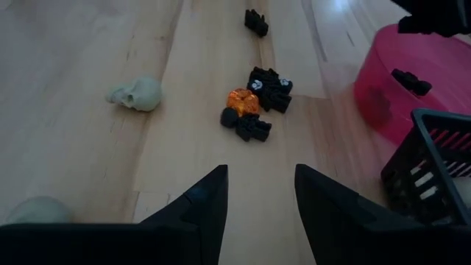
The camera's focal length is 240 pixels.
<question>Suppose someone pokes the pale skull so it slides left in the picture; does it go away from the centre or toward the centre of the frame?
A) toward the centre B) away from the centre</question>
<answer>B)</answer>
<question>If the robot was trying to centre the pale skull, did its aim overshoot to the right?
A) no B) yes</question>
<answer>B)</answer>
